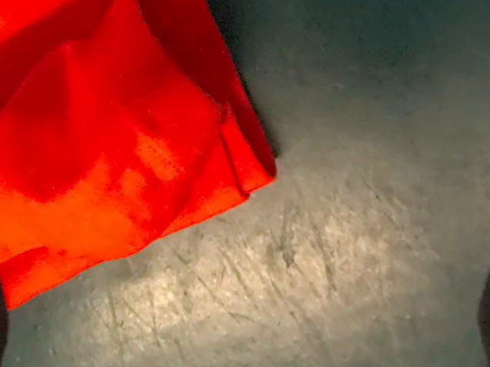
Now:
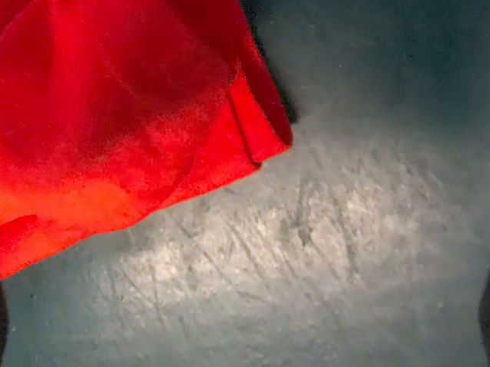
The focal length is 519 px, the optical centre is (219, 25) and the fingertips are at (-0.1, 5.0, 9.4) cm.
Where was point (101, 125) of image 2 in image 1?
[111, 162]
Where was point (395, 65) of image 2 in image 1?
[362, 105]
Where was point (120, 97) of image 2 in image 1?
[128, 136]
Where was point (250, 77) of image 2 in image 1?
[239, 117]
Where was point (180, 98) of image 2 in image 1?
[180, 136]
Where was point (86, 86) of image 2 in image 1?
[98, 127]
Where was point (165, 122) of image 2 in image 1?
[167, 158]
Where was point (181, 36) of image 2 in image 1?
[180, 82]
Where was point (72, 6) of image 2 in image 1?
[85, 57]
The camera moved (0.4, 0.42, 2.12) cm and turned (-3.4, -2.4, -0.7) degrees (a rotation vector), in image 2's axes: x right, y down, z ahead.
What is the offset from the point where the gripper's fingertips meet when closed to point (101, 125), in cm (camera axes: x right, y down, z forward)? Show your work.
In image 1: (111, 162)
Lens distortion: small
Without the rotation = (111, 162) rotated by (3.4, 2.4, 0.7) degrees = (133, 127)
Shift in x = 133 - 101 = 32 px
Pixels from centre = 133 - 219 = -86 px
Depth = (focal length × move right - pixels from centre × move ahead) / shift = (519 × 0.4 - (-86) × 2.12) / 32 = (207.6 - (-182.32)) / 32 = 389.92 / 32 = 12.2 cm
Right of the camera ≈ -2.8 cm
Down from the camera ≈ 2.2 cm
Offset = (right, down, depth) - fingertips = (-2.8, 2.2, 12.2) - (-0.1, 5.0, 9.4) = (-2.7, -2.8, 2.8) cm
Is that point where the fingertips would close? no
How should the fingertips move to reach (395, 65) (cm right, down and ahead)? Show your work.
In image 1: (362, 105)
Lens distortion: small, but non-square pixels can throw off triangulation
Depth by eye ≈ 13.2 cm
Right of the camera = (x - centre x) × depth / focal length = (395 - 219) × 13.2 / 519 = 4.5 cm
Down from the camera = (y - centre y) × depth / focal length = (65 - 25) × 13.2 / 519 = 1.0 cm
Offset = (right, down, depth) - fingertips = (4.5, 1.0, 13.2) - (-0.1, 5.0, 9.4) = (4.6, -4.0, 3.8) cm
Is that point where the fingertips would close? no
